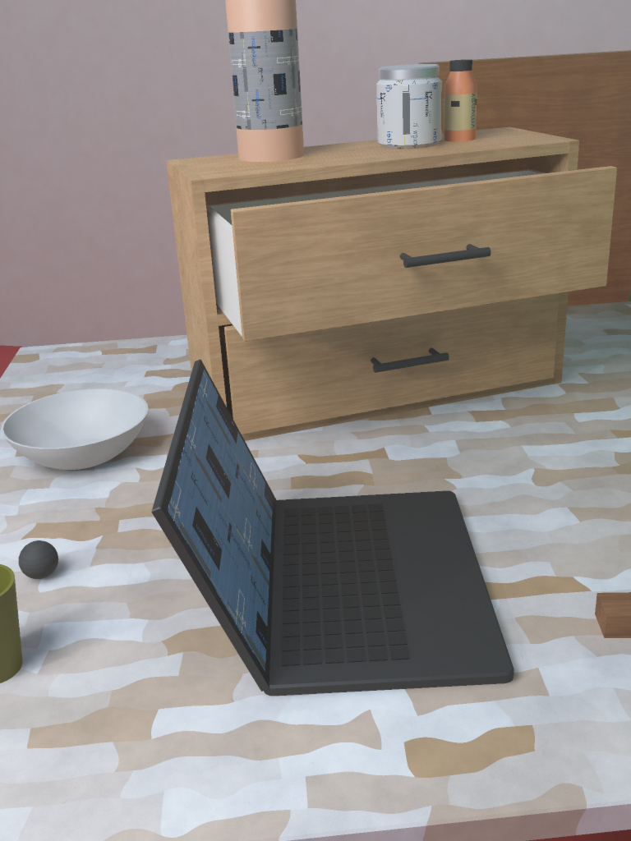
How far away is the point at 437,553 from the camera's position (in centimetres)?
89.8

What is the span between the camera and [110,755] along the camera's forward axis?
689mm

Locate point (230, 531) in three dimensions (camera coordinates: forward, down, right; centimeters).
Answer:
(79.8, 10.1, -7.7)

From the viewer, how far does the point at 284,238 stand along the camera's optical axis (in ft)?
3.19

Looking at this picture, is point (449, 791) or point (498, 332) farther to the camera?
point (498, 332)

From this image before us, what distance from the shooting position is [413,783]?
2.128 ft

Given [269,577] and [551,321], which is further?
[551,321]

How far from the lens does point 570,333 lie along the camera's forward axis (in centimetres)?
150.7

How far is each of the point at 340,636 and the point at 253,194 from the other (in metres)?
0.70

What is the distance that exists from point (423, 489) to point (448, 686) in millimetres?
339

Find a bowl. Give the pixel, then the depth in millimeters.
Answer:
[75,427], 1223 millimeters

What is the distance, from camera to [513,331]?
1237mm

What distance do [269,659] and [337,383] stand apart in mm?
498

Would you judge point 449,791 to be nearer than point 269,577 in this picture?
Yes

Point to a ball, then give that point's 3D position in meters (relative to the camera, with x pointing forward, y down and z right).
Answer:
[38,559], at (0.893, 0.142, -0.282)

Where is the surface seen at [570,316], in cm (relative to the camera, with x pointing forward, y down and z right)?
(158.5, -18.8, 46.1)

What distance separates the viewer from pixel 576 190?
3.480 ft

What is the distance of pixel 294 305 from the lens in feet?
3.30

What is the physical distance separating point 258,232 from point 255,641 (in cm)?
45.0
